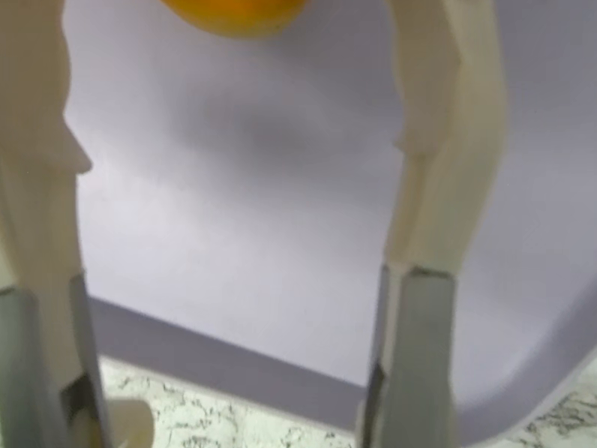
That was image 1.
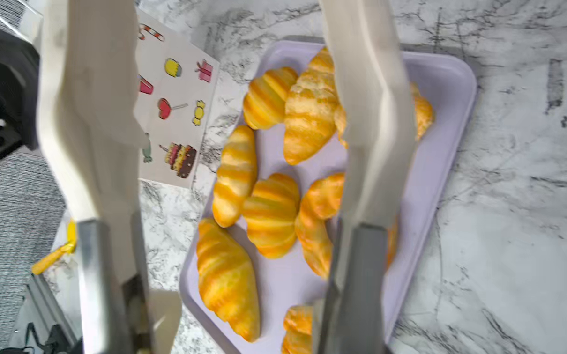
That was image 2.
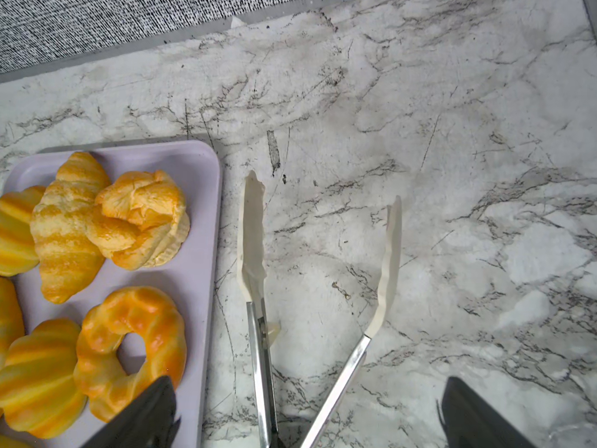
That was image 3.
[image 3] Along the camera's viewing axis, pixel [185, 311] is 27.6 cm out.
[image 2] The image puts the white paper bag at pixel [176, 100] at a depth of 45.4 cm.
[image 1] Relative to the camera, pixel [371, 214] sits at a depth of 14.4 cm.
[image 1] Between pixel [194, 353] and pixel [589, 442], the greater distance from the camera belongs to pixel [589, 442].
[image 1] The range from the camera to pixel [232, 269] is 14.7 cm.
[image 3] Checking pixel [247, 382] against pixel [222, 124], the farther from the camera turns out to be pixel [222, 124].
